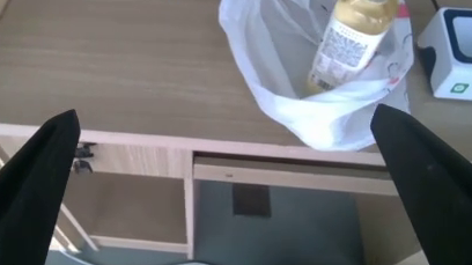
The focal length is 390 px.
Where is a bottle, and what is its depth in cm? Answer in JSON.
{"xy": [367, 6], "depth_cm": 39.7}
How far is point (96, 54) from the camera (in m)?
0.551
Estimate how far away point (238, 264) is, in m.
1.078
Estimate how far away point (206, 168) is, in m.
0.575
